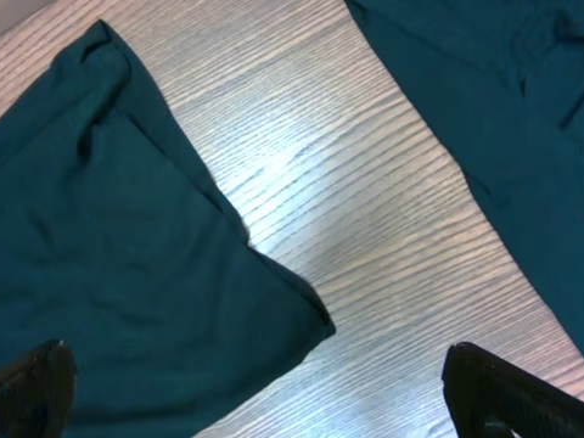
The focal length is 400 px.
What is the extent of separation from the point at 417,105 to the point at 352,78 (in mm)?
64

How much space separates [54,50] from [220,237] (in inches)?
10.12

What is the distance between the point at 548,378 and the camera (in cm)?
36.8

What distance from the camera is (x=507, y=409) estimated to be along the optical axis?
76 mm

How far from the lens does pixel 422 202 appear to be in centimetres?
37.0

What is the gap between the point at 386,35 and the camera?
362 millimetres

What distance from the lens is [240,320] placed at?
14.68 inches

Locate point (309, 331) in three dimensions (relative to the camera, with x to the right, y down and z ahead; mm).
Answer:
(16, 105, 370)

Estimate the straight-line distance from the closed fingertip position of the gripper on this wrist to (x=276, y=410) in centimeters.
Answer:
31.9

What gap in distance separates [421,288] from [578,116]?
201 mm

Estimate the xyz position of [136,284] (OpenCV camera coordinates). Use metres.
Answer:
(-0.152, 0.064, 0.376)

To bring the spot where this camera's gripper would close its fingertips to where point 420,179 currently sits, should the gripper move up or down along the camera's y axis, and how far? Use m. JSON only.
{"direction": "up", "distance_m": 0.070}

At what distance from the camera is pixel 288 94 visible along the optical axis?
0.37 meters

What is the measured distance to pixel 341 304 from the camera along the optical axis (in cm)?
37.3

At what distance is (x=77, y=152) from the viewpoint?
0.36 metres

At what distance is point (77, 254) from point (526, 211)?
42.2 centimetres

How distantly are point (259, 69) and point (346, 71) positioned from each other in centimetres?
8.1

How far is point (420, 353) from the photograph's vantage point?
0.37m

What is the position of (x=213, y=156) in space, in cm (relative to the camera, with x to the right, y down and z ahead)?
(-7.6, -6.0, 37.6)

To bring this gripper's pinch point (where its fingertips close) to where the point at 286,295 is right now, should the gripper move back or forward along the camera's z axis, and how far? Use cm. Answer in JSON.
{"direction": "forward", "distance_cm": 27.7}

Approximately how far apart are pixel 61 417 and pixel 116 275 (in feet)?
1.03

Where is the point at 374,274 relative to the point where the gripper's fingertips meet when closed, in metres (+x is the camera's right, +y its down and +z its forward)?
(0.083, 0.017, 0.277)
